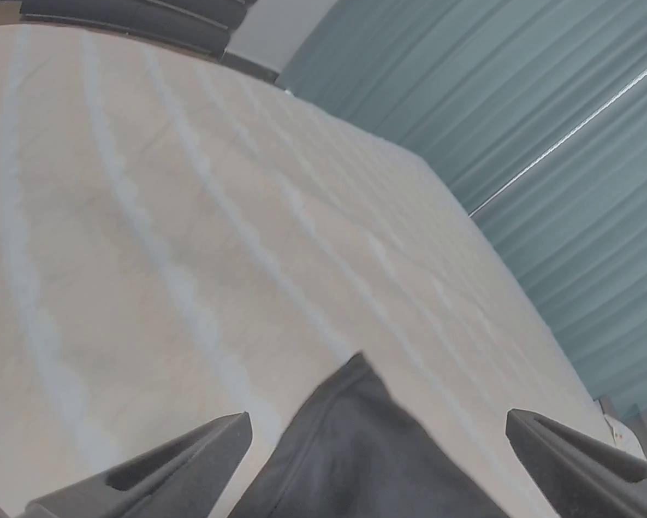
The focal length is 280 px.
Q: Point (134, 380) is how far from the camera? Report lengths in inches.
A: 4.6 inches
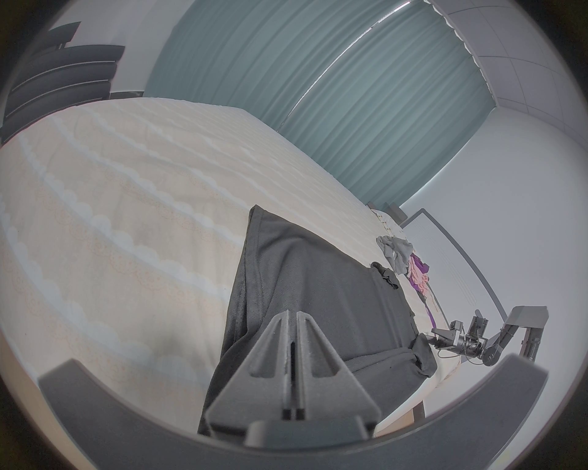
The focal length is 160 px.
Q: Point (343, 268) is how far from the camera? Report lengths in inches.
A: 12.7 inches
